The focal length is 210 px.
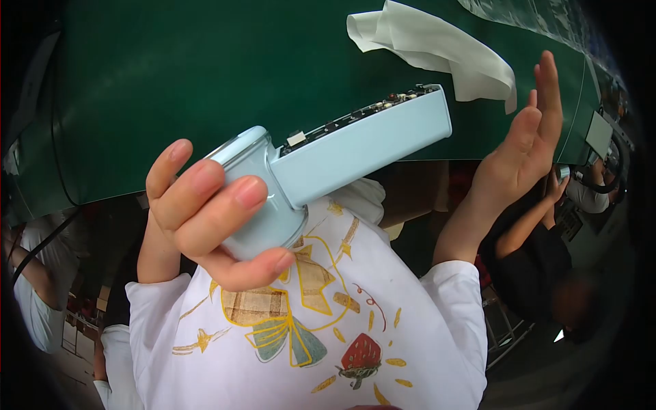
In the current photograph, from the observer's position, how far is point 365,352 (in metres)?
0.139

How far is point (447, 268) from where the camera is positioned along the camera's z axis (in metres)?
0.245

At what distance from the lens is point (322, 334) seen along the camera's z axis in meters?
0.151

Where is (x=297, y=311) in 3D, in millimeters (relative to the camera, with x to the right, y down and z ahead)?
(-22, 97, 161)

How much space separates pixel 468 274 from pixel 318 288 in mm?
218

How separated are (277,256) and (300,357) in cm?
11.4

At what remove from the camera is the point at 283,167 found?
3.73 inches

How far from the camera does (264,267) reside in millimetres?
90

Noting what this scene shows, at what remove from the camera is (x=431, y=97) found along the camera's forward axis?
89mm

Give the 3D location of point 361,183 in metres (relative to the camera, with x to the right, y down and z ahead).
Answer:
(0.063, -0.024, 0.338)

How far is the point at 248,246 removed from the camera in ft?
0.304

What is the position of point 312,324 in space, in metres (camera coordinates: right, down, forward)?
(-0.009, 0.107, 0.155)

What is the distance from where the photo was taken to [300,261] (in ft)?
0.650

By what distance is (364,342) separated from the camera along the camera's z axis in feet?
0.474
